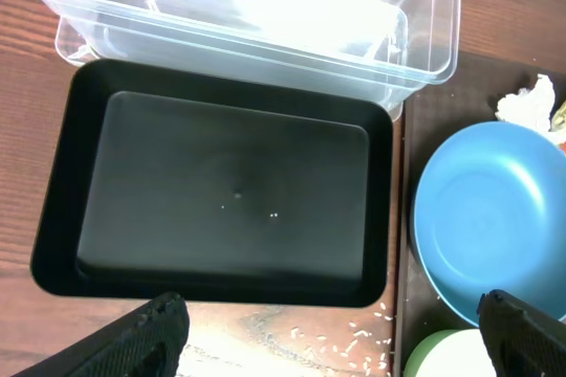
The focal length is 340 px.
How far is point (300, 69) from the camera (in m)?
0.272
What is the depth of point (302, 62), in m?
0.261
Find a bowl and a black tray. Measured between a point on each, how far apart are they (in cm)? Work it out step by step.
Bowl: at (504, 224), depth ≈ 36.8 cm
Black tray: at (218, 199), depth ≈ 31.0 cm
Offset in the image plane ≈ 29.2 cm
Depth offset = 36.8 − 31.0 = 5.8 cm
Straight-line distance = √(offset in the image plane² + depth offset²) = √(29.2² + 5.8²) = 29.8 cm
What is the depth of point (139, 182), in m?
0.298
